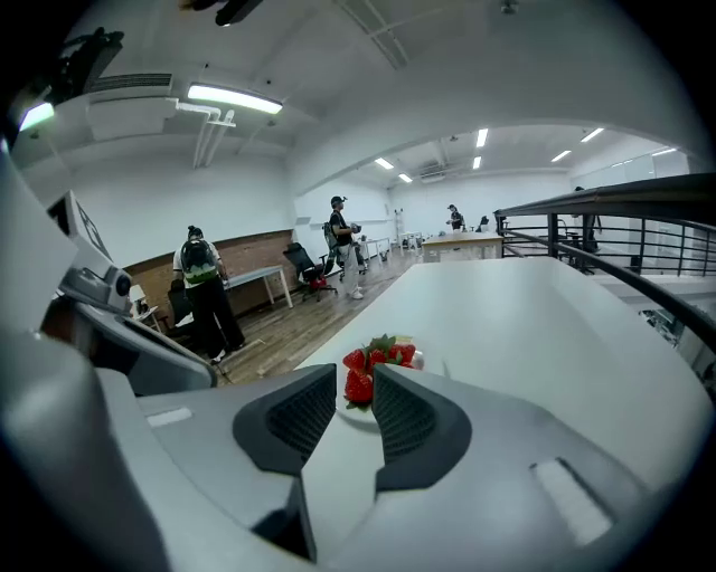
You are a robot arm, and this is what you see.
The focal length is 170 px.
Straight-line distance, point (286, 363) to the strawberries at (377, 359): 1.58 meters.
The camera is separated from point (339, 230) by 2.44 meters.
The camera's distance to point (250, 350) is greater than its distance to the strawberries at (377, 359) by 1.53 meters.
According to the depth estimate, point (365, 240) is 5.20 meters from the camera.
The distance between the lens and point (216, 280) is 1.59 meters.
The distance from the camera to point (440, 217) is 5.86 meters.
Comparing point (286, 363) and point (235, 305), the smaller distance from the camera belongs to point (286, 363).
